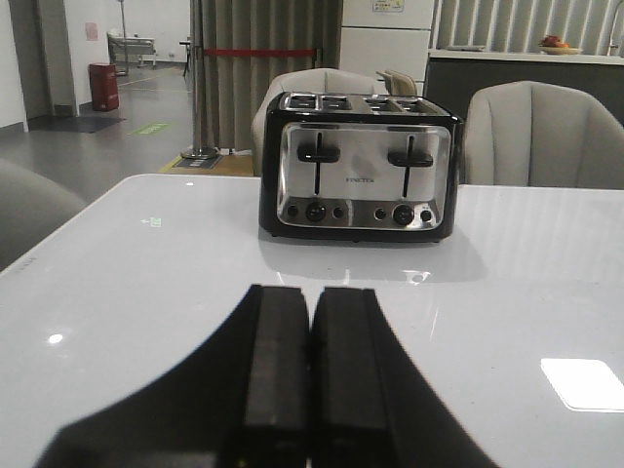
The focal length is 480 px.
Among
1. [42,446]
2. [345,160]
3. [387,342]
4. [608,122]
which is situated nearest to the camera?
[387,342]

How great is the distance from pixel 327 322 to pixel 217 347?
0.074 ft

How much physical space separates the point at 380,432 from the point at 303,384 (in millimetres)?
16

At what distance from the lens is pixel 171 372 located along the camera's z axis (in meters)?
0.08

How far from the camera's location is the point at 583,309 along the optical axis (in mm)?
515

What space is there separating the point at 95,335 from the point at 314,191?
0.31m

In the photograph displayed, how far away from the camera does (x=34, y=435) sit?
32.8cm

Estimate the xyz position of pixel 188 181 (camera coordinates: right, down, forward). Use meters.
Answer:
(-0.235, -0.058, 0.904)

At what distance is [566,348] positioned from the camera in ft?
1.47

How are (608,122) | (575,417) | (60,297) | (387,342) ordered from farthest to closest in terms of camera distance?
1. (608,122)
2. (60,297)
3. (575,417)
4. (387,342)

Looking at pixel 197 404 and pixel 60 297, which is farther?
pixel 60 297

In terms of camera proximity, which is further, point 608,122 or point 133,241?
point 608,122

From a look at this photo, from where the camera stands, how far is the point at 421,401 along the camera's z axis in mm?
76

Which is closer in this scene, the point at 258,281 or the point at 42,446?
the point at 42,446

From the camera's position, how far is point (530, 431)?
0.35m

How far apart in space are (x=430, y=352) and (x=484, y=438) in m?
0.10

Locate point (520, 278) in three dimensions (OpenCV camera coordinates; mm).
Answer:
(250, 79, 579)

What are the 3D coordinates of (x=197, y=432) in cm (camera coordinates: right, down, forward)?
(-1.5, 2.8, 6.1)

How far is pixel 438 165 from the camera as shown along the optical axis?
0.61 meters

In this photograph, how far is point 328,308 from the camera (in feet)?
0.34

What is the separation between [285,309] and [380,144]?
1.701 feet

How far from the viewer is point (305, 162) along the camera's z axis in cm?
60.6

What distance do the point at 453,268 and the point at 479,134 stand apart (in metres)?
0.85
